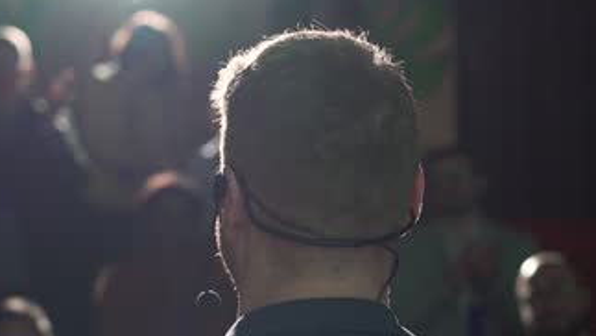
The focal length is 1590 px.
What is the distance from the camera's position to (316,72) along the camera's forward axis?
1.40m

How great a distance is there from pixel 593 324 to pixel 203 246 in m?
2.33

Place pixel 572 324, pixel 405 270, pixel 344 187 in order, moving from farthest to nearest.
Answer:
1. pixel 405 270
2. pixel 572 324
3. pixel 344 187

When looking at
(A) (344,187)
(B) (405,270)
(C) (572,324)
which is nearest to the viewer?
(A) (344,187)

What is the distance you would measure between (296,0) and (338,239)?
241 inches

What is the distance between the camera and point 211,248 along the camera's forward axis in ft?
17.6

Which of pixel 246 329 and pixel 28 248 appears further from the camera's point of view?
pixel 28 248

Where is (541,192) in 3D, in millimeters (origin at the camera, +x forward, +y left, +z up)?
(9917, -1480, -152)

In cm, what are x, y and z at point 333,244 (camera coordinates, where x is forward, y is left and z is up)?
(142, -3, -7)

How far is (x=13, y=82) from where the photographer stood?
623 centimetres

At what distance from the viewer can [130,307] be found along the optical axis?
5274 mm

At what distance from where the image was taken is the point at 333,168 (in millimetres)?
1397

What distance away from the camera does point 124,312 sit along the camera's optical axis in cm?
528

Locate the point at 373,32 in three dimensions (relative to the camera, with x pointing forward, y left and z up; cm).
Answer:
(975, -45, 82)

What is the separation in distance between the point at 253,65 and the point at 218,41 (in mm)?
8761

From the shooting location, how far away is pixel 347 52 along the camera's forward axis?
1.42 meters

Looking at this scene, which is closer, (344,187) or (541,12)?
(344,187)

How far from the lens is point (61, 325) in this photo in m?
6.08

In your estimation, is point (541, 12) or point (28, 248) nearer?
point (28, 248)

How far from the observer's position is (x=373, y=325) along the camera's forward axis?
1.41 metres

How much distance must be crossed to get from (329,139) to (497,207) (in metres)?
8.55

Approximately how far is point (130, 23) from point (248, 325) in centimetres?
579

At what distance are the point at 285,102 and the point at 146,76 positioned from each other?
16.2ft
